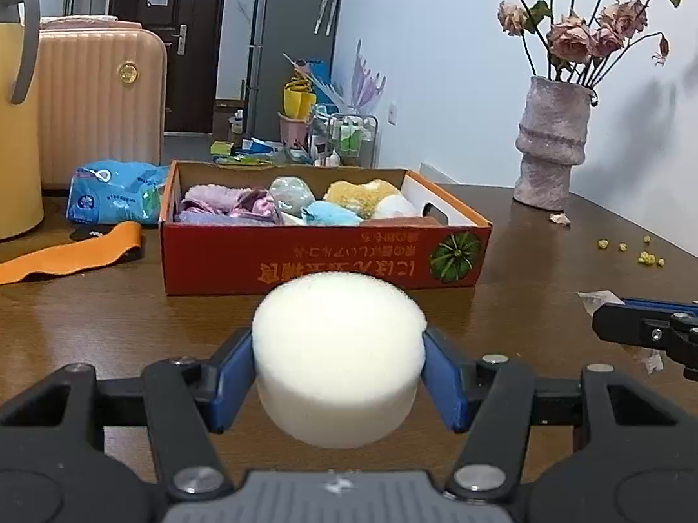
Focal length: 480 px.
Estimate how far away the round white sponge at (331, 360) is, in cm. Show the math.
True size ≈ 4.6 cm
Edge pixels: (254, 360), (424, 360)
Apparent size = 424 − 254 = 170 px
Depth = focal length × true size / apparent size = 480 × 4.6 / 170 = 13.0 cm
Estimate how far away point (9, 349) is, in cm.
29.5
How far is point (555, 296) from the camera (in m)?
0.497
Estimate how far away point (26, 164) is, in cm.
47.2
